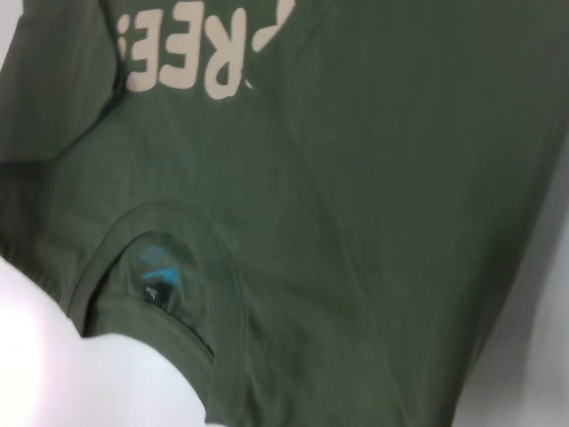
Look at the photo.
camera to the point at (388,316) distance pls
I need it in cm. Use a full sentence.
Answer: From the lens, the point at (388,316) is about 23.3 cm away.
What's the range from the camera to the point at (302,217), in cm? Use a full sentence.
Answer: Relative to the camera, the point at (302,217) sits at a depth of 26.8 cm.
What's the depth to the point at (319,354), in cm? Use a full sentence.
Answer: Measured from the camera, the point at (319,354) is 25.7 cm away.
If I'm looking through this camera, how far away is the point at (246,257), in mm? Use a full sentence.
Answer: The camera is separated from the point at (246,257) by 291 mm.
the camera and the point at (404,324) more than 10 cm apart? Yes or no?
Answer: Yes
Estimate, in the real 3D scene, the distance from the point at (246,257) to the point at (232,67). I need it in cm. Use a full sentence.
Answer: The point at (232,67) lies at a distance from the point at (246,257) of about 10.9 cm.
